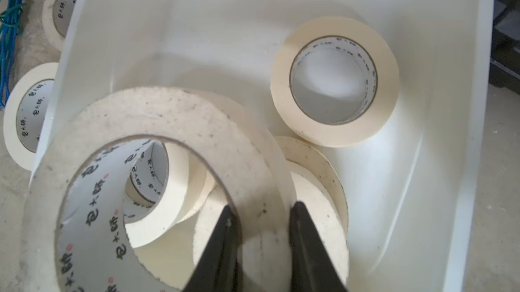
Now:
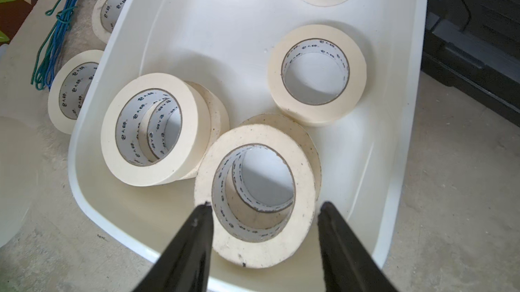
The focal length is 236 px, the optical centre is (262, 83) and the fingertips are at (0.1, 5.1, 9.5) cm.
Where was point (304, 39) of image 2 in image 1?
[316, 38]
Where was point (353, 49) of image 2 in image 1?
[381, 48]
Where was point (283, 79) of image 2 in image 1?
[292, 91]
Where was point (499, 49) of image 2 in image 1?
out of view
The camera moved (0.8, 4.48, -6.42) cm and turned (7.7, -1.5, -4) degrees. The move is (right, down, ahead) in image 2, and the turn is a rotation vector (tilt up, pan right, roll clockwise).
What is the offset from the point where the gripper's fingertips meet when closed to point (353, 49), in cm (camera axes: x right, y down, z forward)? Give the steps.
Match in image 1: (381, 48)
Lens distortion: small
With the camera's turn undone = (381, 48) rotated by (-7.7, 1.5, 4) degrees = (389, 88)
Disparity in y = 88 - 49 = 39 px
Pixels from centre = 88 - 83 = 5 px
Depth = (focal length * move down - pixels from centre * move ahead) / disparity = (236 * 4.48 - 5 * (-6.42)) / 39 = (1057.28 - (-32.1)) / 39 = 1089.38 / 39 = 27.9 cm
Right of the camera ~ 10.8 cm
Down from the camera ~ -3.7 cm
Offset = (right, down, depth) - fingertips = (10.8, -3.7, 27.9) - (0.1, 5.1, 9.5) = (10.7, -8.8, 18.4) cm
If I closed now, would that point be between the fingertips? no
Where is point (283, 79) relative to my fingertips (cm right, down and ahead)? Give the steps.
Match in image 1: (292, 91)
Lens distortion: small
With the camera's turn undone = (292, 91) rotated by (-7.7, 1.5, 4) degrees = (297, 126)
Disparity in y = 126 - 79 = 47 px
Pixels from centre = 126 - 83 = 43 px
Depth = (focal length * move down - pixels from centre * move ahead) / disparity = (236 * 4.48 - 43 * (-6.42)) / 47 = (1057.28 - (-276.06)) / 47 = 1333.34 / 47 = 28.4 cm
Right of the camera = (x - centre x) * depth / focal length = (283 - 262) * 28.4 / 236 = 2.5 cm
Down from the camera = (y - centre y) * depth / focal length = (79 - 83) * 28.4 / 236 = -0.5 cm
Offset = (right, down, depth) - fingertips = (2.5, -0.5, 28.4) - (0.1, 5.1, 9.5) = (2.4, -5.6, 18.9) cm
If I closed now, would that point be between the fingertips? no
